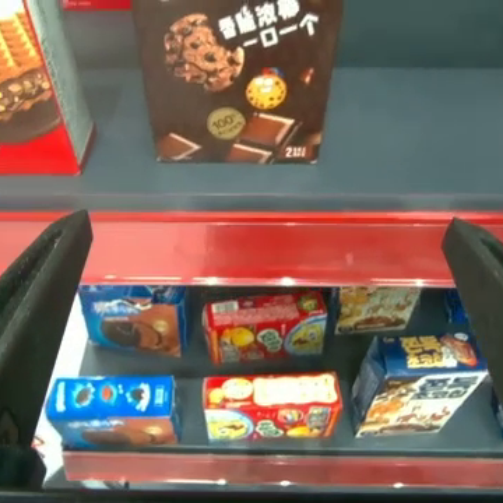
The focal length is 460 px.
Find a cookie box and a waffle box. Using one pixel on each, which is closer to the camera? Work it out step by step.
Cookie box: at (260, 407), depth ≈ 42.0 cm
Waffle box: at (235, 53), depth ≈ 17.9 cm
Depths: 17.9 < 42.0
Answer: waffle box
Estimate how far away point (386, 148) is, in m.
0.224
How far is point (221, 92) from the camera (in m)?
0.192
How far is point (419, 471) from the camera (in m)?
0.460
